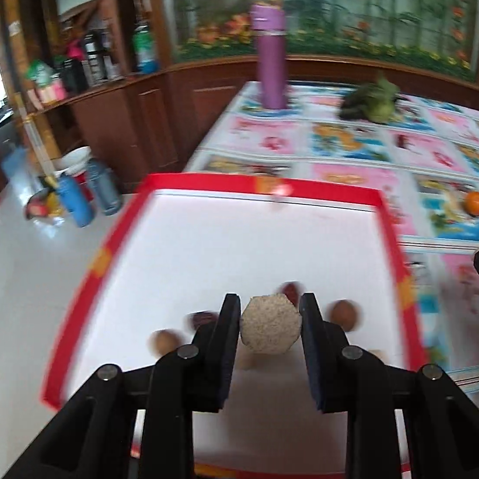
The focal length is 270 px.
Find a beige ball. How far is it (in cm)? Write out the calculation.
Pixel: (269, 324)
Opposite edges: (271, 293), (271, 355)
Apparent size = 355 - 293 = 62 px
Actual size: about 2.7 cm
Depth = focal length * actual size / apparent size = 270 * 2.7 / 62 = 11.8 cm
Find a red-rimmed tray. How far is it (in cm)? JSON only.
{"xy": [394, 244], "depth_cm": 22.5}
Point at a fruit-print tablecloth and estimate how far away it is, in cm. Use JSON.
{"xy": [466, 296], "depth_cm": 20.2}
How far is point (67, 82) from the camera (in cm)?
100.1
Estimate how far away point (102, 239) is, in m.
1.33
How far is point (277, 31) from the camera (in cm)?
39.5
